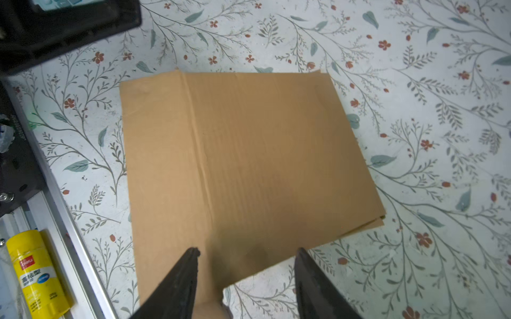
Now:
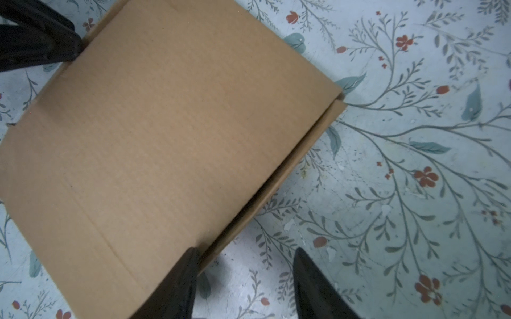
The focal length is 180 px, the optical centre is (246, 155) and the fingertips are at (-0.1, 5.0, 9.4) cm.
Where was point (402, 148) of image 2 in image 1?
[411, 214]
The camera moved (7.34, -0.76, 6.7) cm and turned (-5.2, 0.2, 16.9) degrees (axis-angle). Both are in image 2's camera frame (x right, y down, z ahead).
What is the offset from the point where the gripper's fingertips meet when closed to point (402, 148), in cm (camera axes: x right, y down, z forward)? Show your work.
Same point in image 1: (411, 214)
Lens distortion: small
Without the rotation = (411, 214) rotated by (5.2, -0.2, -16.9) degrees = (415, 147)
Disparity in x = 415 - 402 = 13 px
Pixels from centre = 415 - 246 = 169 px
Depth = (focal length × move right - pixels from centre × move ahead) / disparity = (180 × 7.34 - 169 × 6.7) / 13 = (1321.2 - 1132.3) / 13 = 188.9 / 13 = 14.5 cm
Right of the camera = (x - centre x) × depth / focal length = (402 - 246) × 14.5 / 180 = 12.6 cm
Down from the camera = (y - centre y) × depth / focal length = (148 - 155) × 14.5 / 180 = -0.6 cm
Offset = (right, down, depth) - fingertips = (12.6, -0.6, 14.5) - (-0.1, 5.0, 9.4) = (12.7, -5.6, 5.1) cm
Would closing now pinch that exact spot? no
